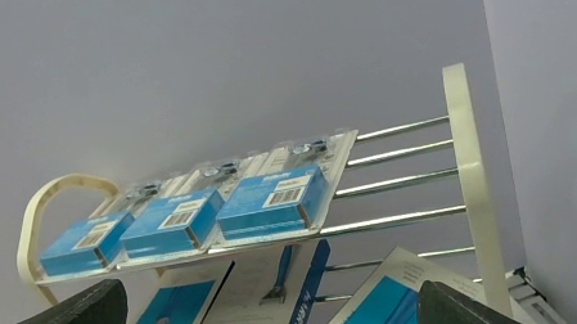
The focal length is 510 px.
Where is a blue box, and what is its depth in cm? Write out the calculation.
Location: (283, 201)
Opposite edges: (217, 214), (324, 193)
Size in pixels = √((324 − 217)² + (214 − 193)²) = 109 px
Real size ≈ 9.3 cm
Distance from the camera = focal length × real size / size in pixels = 510 × 9.3 / 109 = 43.5 cm
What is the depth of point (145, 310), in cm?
64.5
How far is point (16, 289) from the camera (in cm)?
72.1
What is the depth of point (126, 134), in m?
0.647
